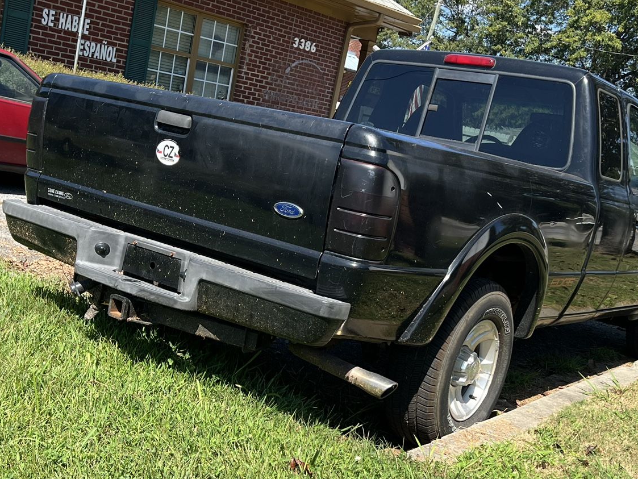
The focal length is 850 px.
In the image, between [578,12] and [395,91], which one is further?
[578,12]

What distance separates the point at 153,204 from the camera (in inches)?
156

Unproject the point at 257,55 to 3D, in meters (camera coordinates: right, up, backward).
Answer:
(-1.15, 3.44, -16.19)

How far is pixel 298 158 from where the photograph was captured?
347 cm

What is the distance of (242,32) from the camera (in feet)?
52.2

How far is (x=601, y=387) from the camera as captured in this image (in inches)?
218

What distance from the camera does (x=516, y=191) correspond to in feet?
13.4

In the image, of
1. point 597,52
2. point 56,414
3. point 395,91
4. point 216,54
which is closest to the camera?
point 56,414

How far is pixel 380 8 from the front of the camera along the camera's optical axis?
637 inches

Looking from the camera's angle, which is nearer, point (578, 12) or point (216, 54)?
point (216, 54)

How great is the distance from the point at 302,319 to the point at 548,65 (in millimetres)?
2536

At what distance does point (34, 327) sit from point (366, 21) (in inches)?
552

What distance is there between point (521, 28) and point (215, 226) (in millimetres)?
52369

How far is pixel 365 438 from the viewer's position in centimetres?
393

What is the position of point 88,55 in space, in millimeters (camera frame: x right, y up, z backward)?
(-3638, 2893, -13611)

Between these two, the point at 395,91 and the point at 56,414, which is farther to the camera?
the point at 395,91

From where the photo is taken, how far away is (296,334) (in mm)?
3455

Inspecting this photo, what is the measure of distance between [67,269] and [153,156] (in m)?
2.60

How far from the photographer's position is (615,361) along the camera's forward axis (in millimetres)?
7058

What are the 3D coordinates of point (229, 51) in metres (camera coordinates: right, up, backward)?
(-1.65, 3.47, -15.95)

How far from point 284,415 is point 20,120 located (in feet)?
18.8

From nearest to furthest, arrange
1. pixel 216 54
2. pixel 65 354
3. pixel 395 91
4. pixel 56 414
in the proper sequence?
pixel 56 414, pixel 65 354, pixel 395 91, pixel 216 54

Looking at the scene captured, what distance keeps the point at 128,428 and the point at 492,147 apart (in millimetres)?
2837
